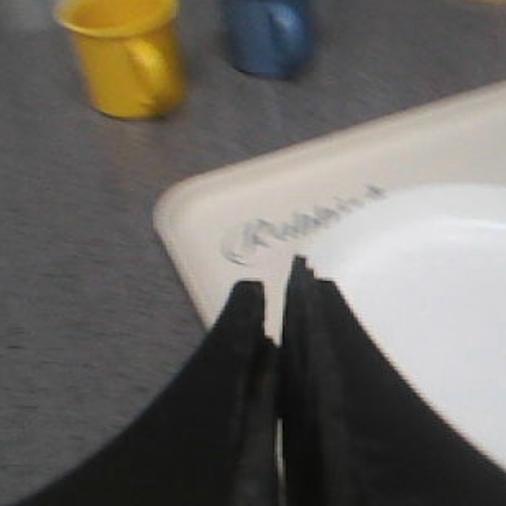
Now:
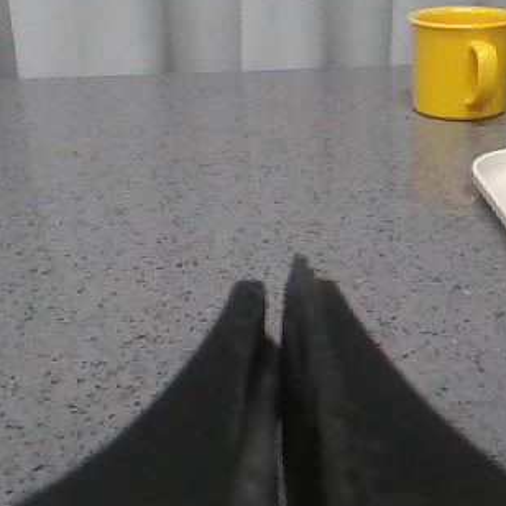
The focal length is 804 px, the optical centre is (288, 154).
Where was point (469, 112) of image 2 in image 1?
[149, 110]
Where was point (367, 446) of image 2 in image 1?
on the gripper
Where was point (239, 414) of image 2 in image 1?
on the gripper
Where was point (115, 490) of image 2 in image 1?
on the gripper
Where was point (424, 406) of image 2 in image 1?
on the gripper
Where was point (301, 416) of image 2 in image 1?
on the gripper
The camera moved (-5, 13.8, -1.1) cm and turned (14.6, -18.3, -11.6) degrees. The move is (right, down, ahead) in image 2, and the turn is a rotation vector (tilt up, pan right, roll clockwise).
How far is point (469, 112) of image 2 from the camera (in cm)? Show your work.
Same point in image 1: (149, 110)
Lens distortion: small
With the camera's turn undone = (149, 110) rotated by (-14.6, 18.3, 11.6) degrees = (398, 316)
Disparity in y = 316 − 112 = 204 px
Pixels from centre = 316 − 154 = 162 px
Depth = (focal length × move down − pixels from centre × move ahead) ÷ disparity = (804 × 13.8 − 162 × (-1.1)) ÷ 204 = (11095.2 − (-178.2)) ÷ 204 = 11273.4 ÷ 204 = 55.3 cm
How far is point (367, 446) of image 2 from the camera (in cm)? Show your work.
Same point in image 1: it moves with the camera, so can't triangulate
Estimated depth ≈ 7.4 cm
